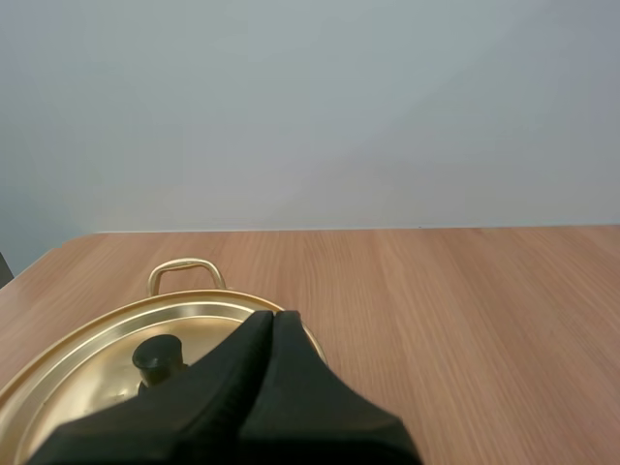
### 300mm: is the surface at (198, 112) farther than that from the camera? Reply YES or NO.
YES

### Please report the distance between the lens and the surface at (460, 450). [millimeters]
Approximately 231mm.

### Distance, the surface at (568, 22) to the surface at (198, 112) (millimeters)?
Somewhere around 407mm.

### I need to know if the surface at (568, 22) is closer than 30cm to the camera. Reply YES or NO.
NO

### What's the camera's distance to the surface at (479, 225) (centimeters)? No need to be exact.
Maybe 50cm.

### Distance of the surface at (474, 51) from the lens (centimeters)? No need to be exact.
40cm, roughly.

